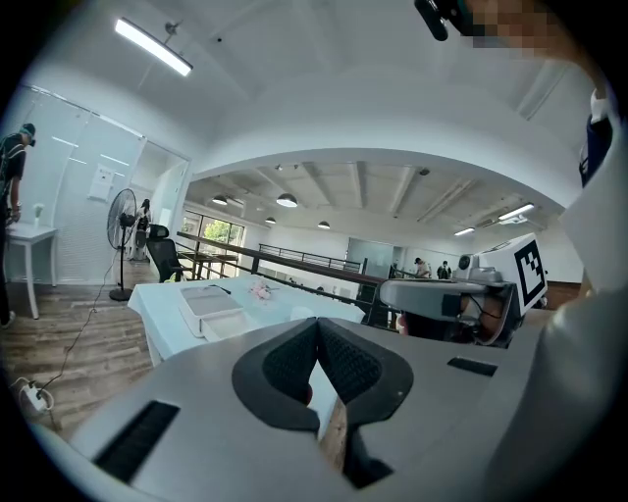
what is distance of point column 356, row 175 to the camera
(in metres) 4.219 m
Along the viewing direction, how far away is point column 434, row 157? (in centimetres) 102.1 cm
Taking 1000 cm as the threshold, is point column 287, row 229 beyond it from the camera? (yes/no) no
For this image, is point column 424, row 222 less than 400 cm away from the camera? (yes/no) no
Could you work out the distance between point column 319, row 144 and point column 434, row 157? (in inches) 46.1 in
